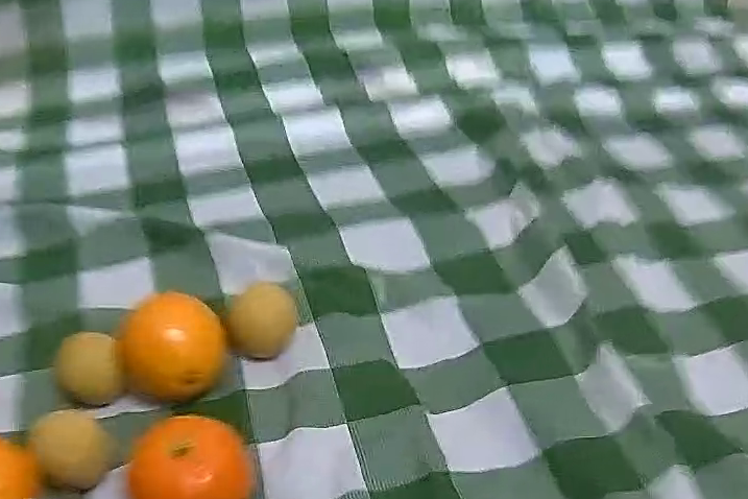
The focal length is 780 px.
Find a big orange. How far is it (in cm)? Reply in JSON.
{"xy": [192, 470], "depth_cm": 22.1}
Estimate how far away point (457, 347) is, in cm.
29.1
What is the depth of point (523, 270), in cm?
32.1
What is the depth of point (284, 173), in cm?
39.3
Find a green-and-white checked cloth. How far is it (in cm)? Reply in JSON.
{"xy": [586, 8], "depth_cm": 55.3}
